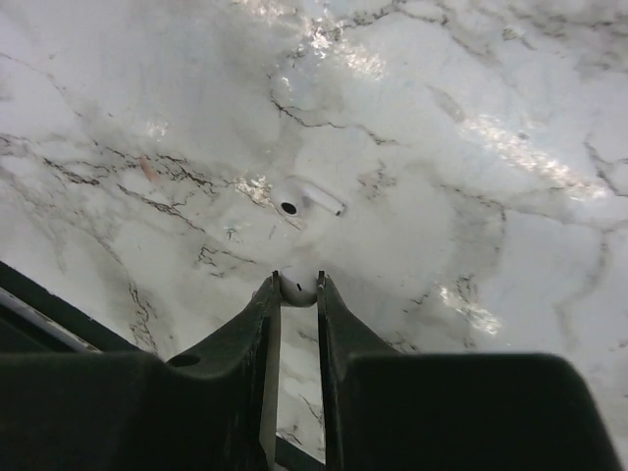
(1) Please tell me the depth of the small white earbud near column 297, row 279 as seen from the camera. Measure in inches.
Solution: It's 5.7 in away.
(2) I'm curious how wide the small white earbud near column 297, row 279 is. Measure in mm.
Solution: Looks like 14 mm.
